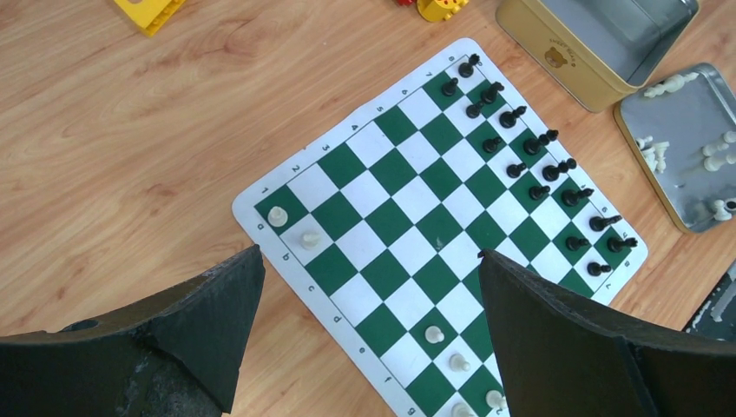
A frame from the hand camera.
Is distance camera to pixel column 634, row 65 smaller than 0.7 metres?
yes
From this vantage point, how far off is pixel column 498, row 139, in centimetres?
approx. 39.8 centimetres
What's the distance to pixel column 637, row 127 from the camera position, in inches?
approx. 18.3 inches
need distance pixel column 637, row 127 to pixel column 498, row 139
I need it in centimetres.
approx. 21.0 centimetres
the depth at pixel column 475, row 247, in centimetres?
approx. 39.1 centimetres
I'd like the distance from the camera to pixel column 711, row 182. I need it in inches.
approx. 18.6 inches
